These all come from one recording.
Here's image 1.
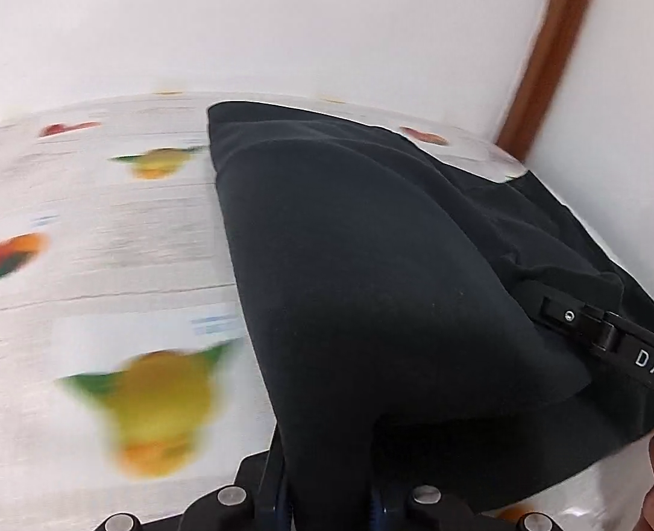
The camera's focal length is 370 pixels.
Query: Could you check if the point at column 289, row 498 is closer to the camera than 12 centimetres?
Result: Yep
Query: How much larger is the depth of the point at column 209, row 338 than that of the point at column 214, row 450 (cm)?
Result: 3.9
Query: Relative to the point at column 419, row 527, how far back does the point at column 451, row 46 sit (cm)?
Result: 45.2
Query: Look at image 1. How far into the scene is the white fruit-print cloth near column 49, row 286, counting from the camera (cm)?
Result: 16.1
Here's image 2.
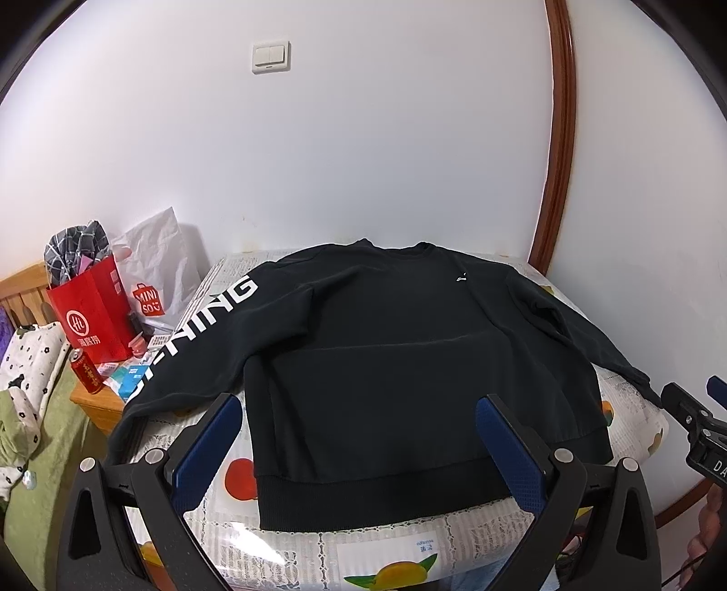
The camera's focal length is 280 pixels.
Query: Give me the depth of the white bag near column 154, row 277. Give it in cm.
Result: 52.3
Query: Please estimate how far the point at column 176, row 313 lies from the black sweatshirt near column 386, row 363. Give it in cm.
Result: 55.0
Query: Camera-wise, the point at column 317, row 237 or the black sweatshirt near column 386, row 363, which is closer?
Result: black sweatshirt near column 386, row 363
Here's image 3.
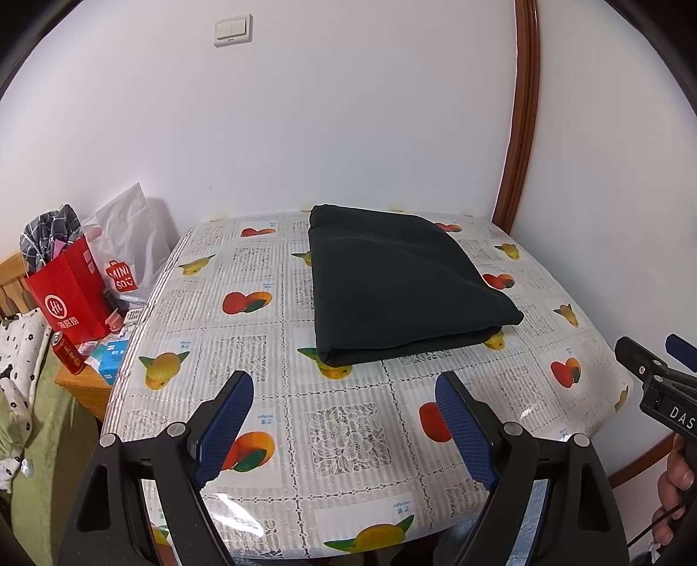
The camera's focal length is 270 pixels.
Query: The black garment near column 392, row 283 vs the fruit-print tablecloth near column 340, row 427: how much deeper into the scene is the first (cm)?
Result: 9.7
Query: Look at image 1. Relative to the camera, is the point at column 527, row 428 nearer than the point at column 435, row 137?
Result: Yep
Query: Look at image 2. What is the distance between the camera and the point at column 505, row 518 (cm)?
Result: 19.8
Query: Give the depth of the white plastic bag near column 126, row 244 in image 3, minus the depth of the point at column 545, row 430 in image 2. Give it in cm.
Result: 20.9
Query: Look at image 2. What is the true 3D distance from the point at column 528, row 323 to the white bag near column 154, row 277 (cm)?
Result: 79.5
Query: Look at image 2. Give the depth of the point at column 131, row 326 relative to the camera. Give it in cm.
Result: 54.8
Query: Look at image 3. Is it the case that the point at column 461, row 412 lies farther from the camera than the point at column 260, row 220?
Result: Nope
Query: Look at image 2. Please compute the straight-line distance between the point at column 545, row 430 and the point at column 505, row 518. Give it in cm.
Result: 11.9
